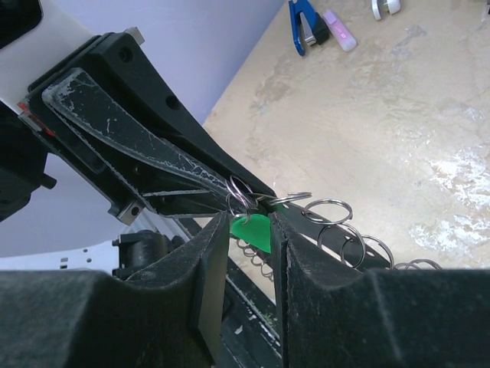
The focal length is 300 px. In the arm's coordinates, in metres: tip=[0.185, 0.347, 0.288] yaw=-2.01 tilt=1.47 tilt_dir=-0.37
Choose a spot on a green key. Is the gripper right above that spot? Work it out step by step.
Green key: pixel (254, 231)
Where the gripper would land: (393, 305)
Gap right in the picture ≈ -0.009 m
Gap up in the picture ≈ 0.002 m
Picture right, in the arm's axes = (cos(yaw), sin(yaw)) = (cos(-2.01), sin(-2.01)) = (-0.425, -0.905)
Picture up, in the arm's axes = (-sin(yaw), cos(yaw)) = (0.905, -0.425)
Move = gap right × picture right + gap up × picture up = -0.009 × (-0.425, -0.905) + 0.002 × (0.905, -0.425) = (0.006, 0.007) m
Target = tip + move = (0.185, 0.347) + (0.006, 0.007) = (0.191, 0.354) m
Distance to move = √(0.006² + 0.007²) = 0.009 m
Lined up (within 0.02 m)? 0.009 < 0.02, so yes
